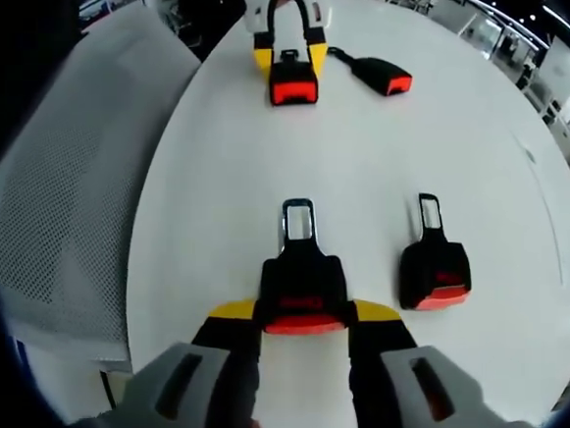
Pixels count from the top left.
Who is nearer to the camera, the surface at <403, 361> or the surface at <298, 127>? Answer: The surface at <403, 361>.
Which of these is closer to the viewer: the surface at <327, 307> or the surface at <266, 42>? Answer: The surface at <327, 307>.
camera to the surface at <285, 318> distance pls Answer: 4.0 inches.
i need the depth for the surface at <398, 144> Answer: 6.8 inches.
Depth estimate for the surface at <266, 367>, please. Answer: 4.4 inches.
